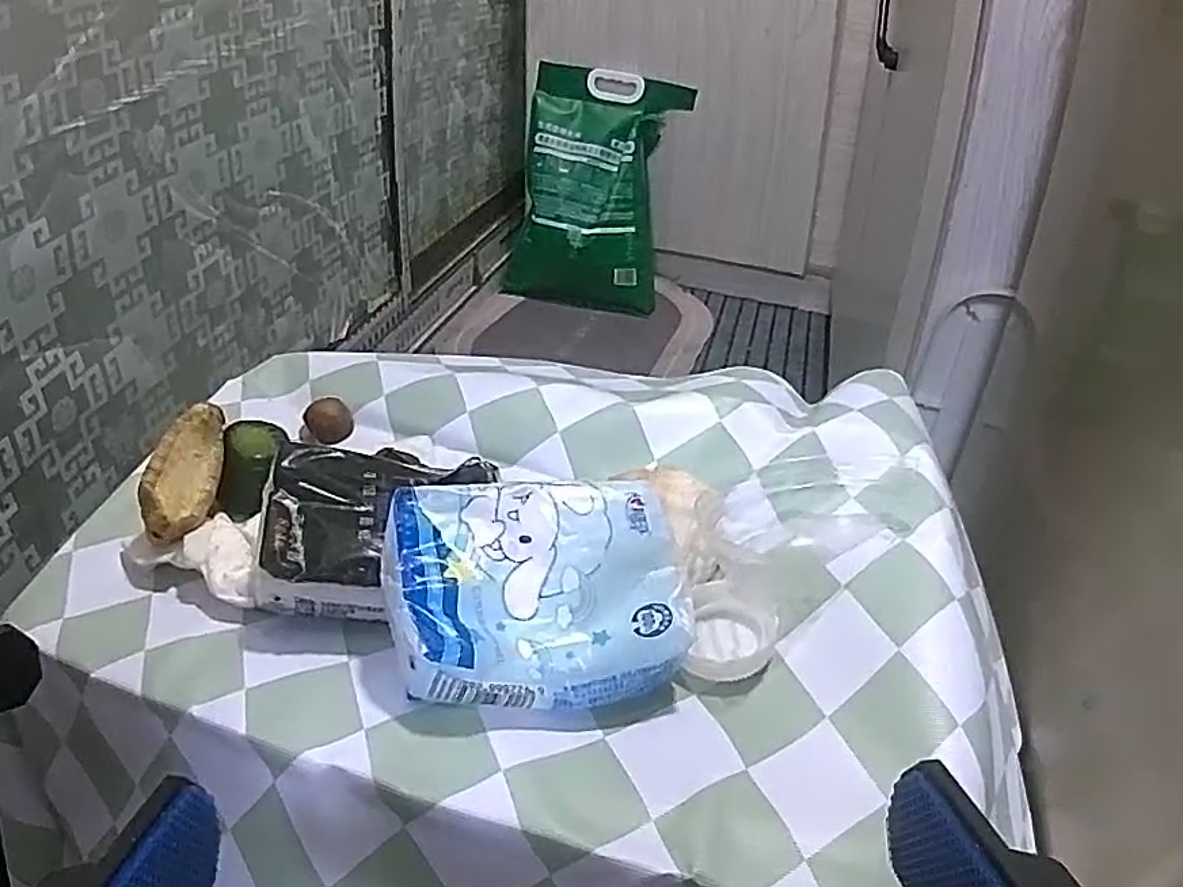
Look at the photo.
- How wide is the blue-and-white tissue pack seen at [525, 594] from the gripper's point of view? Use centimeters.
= 7.8
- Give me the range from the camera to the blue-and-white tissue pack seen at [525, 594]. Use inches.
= 8.5
